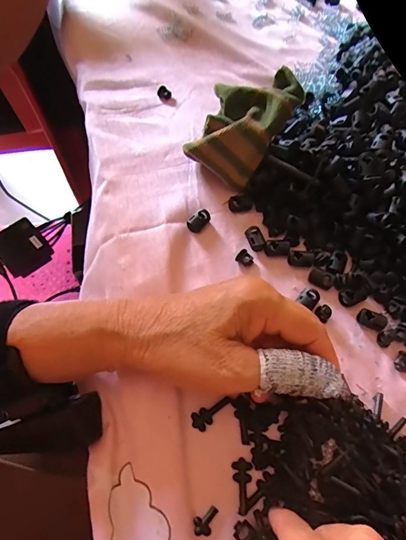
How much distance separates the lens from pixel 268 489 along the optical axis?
22.2 centimetres

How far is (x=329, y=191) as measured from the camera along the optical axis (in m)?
0.30

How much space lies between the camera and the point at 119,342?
0.682 ft

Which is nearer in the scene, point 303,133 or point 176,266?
point 176,266

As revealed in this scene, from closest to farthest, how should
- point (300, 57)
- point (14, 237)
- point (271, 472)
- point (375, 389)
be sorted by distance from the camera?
point (271, 472) < point (375, 389) < point (300, 57) < point (14, 237)

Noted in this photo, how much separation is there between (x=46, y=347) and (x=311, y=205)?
0.23m

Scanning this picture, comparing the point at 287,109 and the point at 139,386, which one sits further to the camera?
the point at 287,109

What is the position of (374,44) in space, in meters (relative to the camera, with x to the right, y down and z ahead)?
(0.197, -0.261, 0.417)

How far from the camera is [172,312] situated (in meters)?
0.21

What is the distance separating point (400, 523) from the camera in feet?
0.70

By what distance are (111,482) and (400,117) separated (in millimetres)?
400

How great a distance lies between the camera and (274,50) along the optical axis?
43.3 cm

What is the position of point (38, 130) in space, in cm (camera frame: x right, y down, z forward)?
(-27.3, -23.2, 60.1)

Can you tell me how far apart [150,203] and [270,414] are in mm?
197

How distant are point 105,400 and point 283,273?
167 mm

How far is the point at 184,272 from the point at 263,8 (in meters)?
0.41

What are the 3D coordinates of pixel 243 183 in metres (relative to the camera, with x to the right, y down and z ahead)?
(0.036, -0.077, 0.320)

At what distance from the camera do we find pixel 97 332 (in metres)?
0.21

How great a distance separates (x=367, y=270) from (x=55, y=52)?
49.5 centimetres

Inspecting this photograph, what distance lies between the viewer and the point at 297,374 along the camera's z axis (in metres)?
0.20

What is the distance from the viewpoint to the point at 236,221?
320 mm

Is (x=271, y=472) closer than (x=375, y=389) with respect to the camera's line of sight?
Yes

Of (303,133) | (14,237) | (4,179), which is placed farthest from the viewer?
(4,179)
